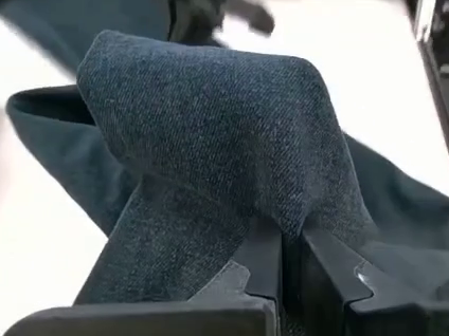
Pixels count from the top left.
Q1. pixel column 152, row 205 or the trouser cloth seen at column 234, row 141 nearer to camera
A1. the trouser cloth seen at column 234, row 141

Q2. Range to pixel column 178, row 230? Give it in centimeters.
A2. roughly 13.0 cm

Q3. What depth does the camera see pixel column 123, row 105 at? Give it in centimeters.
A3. roughly 12.6 cm

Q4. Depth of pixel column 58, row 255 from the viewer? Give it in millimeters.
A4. roughly 381 mm

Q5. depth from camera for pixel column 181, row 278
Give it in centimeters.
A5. roughly 12.4 cm

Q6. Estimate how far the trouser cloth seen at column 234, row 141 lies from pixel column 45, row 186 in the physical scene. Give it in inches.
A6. roughly 15.0 in

